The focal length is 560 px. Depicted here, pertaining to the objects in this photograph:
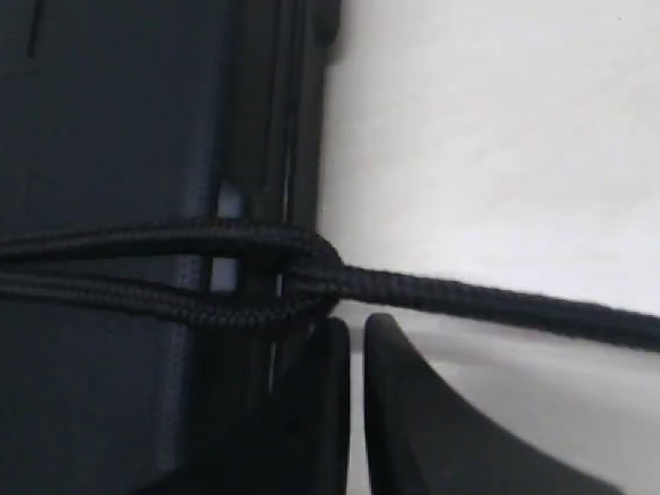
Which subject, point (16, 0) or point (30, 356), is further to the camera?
point (16, 0)

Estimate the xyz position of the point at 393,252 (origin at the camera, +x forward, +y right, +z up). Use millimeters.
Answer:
(170, 19, -2)

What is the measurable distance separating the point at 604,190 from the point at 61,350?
0.461ft

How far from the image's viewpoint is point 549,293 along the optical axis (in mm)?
149

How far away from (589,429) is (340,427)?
0.086 m

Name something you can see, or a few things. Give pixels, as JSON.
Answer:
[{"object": "cord", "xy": [484, 300]}]

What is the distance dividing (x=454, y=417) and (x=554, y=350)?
81mm

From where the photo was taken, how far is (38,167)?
0.151 meters

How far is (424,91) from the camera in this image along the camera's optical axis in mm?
177

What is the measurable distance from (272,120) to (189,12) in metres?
0.033

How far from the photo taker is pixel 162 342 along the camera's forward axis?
0.121 m

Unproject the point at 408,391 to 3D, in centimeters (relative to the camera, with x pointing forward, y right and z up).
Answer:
(8.4, 1.2, -2.1)

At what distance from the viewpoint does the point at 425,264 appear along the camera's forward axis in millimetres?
165

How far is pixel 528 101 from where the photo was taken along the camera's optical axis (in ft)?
0.531

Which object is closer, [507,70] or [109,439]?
[109,439]

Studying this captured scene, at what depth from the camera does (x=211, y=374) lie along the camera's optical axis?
0.409 feet

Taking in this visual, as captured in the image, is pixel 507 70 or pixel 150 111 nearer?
pixel 150 111

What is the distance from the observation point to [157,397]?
11.9 centimetres
